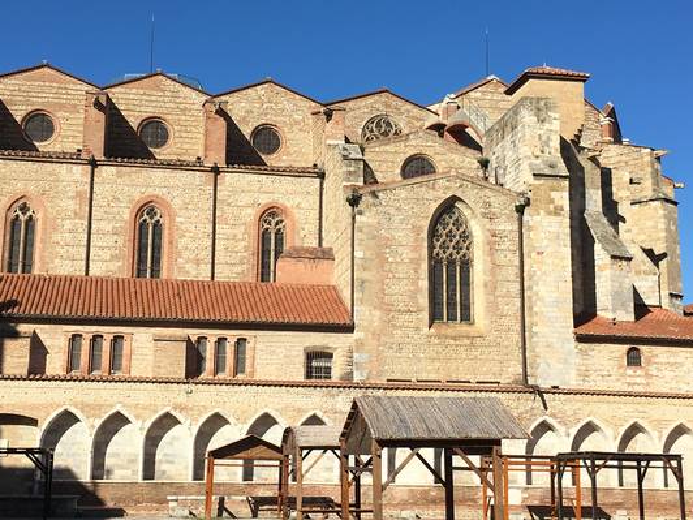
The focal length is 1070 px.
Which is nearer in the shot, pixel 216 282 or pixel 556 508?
pixel 556 508

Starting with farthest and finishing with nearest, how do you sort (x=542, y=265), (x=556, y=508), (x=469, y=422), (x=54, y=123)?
(x=54, y=123) > (x=542, y=265) > (x=556, y=508) > (x=469, y=422)

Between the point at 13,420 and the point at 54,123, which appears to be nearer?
the point at 13,420

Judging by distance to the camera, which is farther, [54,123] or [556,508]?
[54,123]

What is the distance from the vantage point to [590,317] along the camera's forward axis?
134 feet

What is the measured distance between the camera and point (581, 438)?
37.0 metres

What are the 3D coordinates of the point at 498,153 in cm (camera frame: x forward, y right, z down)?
(4433, 628, -443)

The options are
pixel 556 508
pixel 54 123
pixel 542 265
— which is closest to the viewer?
pixel 556 508

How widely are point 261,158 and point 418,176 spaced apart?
9.48 metres

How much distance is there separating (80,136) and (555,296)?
21711 mm

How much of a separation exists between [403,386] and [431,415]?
13.5 m

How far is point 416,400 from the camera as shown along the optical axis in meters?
23.0

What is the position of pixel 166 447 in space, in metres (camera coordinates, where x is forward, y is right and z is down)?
(33.72, -5.72, 5.94)

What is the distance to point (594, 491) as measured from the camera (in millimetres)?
28022

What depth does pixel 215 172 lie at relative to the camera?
4432cm

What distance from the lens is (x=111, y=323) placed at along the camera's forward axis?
35309 mm

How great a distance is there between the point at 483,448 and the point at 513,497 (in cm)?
1370

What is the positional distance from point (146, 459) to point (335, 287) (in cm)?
1025

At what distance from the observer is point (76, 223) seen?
139 feet

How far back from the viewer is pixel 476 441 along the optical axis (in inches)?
853

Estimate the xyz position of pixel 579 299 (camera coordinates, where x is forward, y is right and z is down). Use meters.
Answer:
(41.69, 9.05, 1.52)

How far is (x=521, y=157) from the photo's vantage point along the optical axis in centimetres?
4109

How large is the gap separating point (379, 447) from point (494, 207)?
19.4m
